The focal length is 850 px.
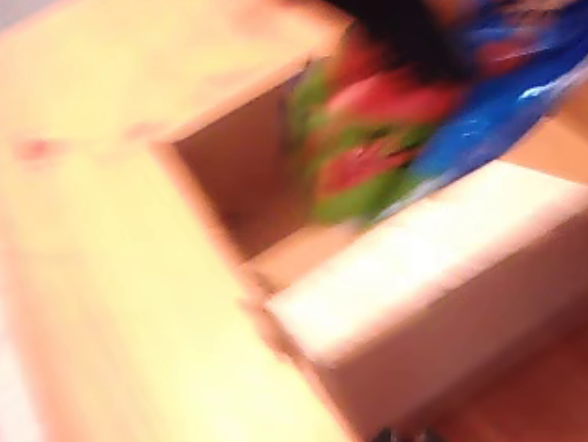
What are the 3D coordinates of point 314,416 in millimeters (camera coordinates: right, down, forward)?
(9, 92, 397)

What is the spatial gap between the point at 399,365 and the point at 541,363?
0.232 feet

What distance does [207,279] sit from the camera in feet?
1.62

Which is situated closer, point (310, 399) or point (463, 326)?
point (463, 326)

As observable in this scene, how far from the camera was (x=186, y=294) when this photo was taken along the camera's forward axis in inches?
19.27

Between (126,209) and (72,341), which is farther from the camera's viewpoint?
(126,209)

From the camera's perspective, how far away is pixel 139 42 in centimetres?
72.9

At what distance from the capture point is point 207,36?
2.295 feet

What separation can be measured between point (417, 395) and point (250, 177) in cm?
19.7

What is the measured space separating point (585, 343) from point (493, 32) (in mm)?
161

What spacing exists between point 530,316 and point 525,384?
3.0 cm

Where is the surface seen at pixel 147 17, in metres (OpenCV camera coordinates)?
(-0.122, -0.171, 0.757)

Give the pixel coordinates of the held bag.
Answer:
[419, 104]

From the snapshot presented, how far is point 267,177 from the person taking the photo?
522 millimetres

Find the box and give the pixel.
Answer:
(419, 292)

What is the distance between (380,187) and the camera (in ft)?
0.96

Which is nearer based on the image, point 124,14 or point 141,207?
point 141,207

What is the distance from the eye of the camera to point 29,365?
0.49m

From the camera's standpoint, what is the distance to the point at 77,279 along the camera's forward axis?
0.53 metres
